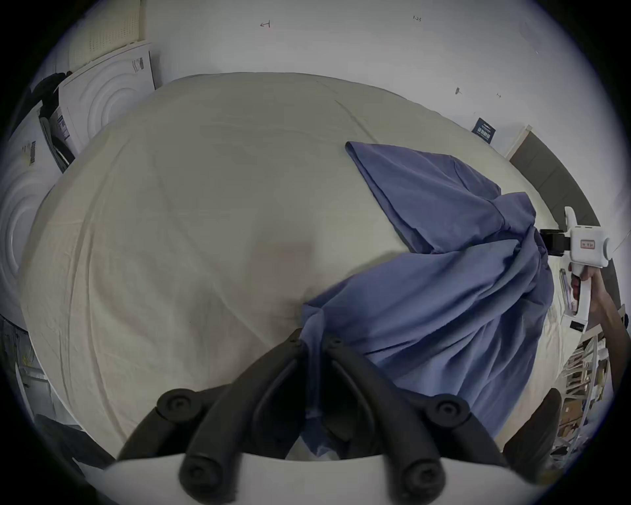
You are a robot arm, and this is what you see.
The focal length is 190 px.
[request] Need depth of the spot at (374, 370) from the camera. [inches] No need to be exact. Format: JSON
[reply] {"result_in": 3}
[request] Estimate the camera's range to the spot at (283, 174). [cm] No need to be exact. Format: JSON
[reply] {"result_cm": 17}
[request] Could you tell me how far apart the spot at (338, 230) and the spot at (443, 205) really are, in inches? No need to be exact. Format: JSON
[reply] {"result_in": 6}
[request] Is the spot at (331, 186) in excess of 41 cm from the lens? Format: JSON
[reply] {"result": false}
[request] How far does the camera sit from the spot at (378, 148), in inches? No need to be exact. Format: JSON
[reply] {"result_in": 8}
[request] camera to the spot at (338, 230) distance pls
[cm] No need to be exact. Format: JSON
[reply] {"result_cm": 15}
